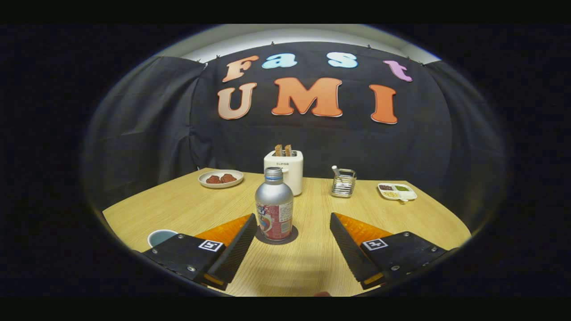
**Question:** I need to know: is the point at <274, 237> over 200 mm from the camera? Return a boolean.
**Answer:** True

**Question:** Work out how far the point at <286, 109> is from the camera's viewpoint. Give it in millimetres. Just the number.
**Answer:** 716

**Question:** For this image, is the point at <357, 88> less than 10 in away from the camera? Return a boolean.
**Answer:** False

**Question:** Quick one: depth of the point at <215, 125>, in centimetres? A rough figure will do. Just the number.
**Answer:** 85

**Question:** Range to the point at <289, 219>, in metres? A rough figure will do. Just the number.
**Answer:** 0.26

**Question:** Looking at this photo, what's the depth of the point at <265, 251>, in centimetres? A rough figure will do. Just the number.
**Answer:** 23

